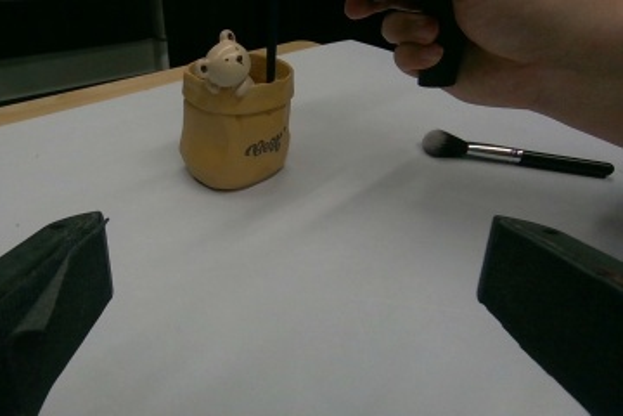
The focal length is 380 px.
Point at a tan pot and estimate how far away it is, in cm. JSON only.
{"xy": [234, 141], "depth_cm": 25.3}
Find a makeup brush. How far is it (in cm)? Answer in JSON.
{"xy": [443, 144], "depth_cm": 32.8}
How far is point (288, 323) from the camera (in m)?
0.19
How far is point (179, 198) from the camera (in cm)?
27.1
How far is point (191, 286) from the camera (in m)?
0.21
